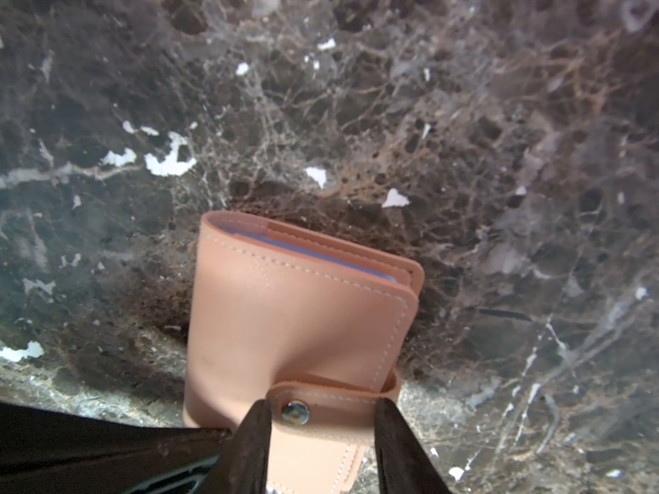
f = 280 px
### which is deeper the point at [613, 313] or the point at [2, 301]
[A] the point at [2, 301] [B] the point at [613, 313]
A

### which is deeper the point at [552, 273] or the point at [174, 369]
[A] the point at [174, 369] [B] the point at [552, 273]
A

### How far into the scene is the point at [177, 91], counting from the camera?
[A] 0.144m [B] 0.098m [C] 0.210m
B

